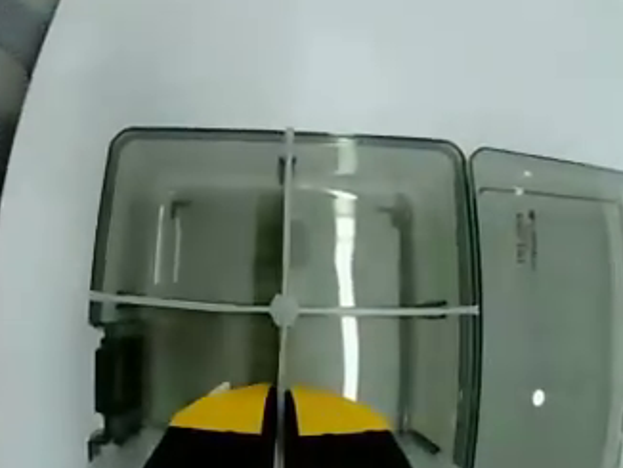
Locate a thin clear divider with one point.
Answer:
(285,239)

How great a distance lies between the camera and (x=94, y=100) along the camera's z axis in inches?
6.54

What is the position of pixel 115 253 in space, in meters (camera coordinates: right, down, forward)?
(-0.060, 0.007, 0.115)

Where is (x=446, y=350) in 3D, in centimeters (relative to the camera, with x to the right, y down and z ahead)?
(4.8, 4.1, 13.4)

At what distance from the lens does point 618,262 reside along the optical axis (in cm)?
14.5

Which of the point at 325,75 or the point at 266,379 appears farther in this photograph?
the point at 325,75

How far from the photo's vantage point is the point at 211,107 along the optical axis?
17.0 cm

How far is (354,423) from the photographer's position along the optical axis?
86 millimetres

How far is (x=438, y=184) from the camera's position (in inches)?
5.45

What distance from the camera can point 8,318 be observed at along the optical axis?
14.2 cm

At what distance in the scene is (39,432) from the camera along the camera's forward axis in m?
0.13

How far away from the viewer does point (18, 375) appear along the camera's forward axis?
0.14 metres

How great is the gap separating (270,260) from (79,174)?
0.310 ft

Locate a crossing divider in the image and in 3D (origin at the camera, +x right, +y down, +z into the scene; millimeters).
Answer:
(186, 306), at (-47, 28, 148)

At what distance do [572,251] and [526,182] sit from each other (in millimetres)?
36

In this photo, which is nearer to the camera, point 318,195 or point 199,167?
point 199,167

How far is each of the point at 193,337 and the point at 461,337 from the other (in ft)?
0.32

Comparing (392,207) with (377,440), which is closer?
(377,440)

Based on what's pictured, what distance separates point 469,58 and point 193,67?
0.14 meters
